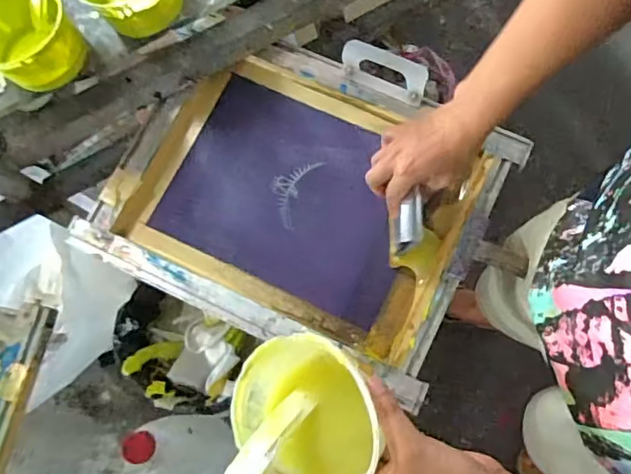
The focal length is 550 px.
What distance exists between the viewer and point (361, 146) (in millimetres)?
748

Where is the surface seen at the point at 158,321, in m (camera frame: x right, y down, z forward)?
(-0.310, 0.168, 1.161)

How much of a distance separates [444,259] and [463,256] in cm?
2.3

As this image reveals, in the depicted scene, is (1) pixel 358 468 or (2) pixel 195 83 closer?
(1) pixel 358 468

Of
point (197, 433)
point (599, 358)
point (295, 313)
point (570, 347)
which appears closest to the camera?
point (599, 358)

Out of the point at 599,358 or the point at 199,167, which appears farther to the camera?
the point at 199,167

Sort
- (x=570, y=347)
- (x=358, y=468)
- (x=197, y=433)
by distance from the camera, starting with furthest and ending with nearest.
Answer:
(x=197, y=433)
(x=358, y=468)
(x=570, y=347)

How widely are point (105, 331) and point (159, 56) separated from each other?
0.648 metres

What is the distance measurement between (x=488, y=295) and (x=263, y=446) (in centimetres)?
49.2

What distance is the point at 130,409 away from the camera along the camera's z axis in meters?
1.532

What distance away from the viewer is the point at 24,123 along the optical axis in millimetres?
745

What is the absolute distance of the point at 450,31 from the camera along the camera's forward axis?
1.646 metres

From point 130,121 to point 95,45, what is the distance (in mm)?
108

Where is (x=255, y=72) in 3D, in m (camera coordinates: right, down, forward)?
(-0.083, -0.233, 0.792)

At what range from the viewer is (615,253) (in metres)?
0.334

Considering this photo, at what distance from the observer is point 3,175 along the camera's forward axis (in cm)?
74.6

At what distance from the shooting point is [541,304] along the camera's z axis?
0.443 m

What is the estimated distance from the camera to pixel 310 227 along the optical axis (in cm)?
74.9

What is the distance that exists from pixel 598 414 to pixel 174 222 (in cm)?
58.0

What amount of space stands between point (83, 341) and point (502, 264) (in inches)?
34.60

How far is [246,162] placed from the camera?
0.769m

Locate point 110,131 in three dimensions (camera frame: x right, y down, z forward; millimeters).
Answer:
(-276, -145, 791)

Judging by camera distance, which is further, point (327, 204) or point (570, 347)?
point (327, 204)
